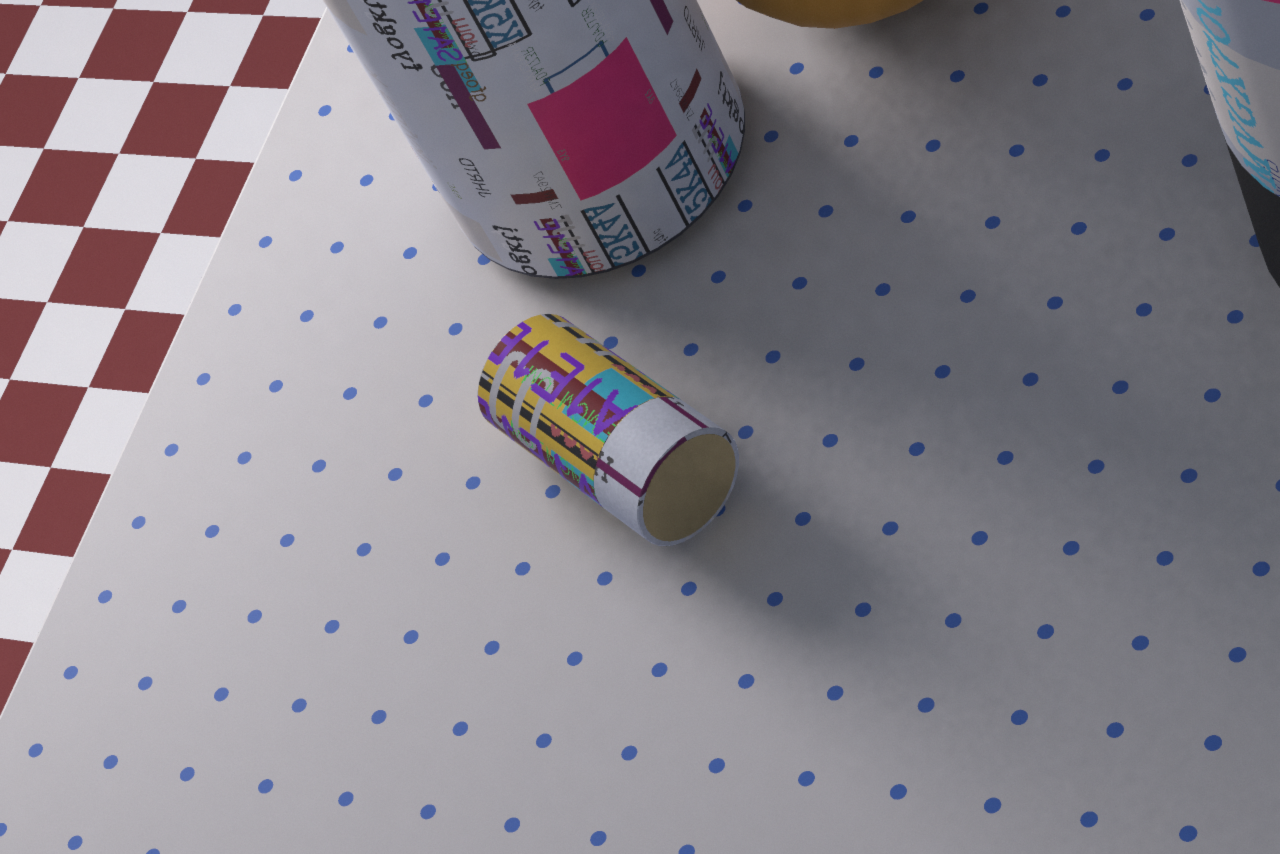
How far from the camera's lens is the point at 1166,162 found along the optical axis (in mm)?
714

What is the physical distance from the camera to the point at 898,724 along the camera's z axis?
2.165 feet

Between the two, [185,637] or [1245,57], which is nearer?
[1245,57]

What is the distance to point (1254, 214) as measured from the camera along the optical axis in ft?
2.202

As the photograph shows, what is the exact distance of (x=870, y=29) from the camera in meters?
0.760

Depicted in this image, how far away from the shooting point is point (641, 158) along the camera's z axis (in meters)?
0.720

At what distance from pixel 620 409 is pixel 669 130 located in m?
0.065

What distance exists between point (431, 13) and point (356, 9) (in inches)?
0.65

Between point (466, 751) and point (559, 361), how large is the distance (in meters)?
0.078

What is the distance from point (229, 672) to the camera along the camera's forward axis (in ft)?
2.358

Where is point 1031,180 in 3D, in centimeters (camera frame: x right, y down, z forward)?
(7.9, -5.0, 72.2)

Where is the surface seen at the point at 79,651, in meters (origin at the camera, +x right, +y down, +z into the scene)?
(-0.115, 0.046, 0.735)

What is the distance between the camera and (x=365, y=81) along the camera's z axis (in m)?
0.802

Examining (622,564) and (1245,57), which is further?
(622,564)

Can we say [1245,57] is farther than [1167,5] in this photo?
No

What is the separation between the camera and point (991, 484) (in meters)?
0.683

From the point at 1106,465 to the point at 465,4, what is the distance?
0.489ft
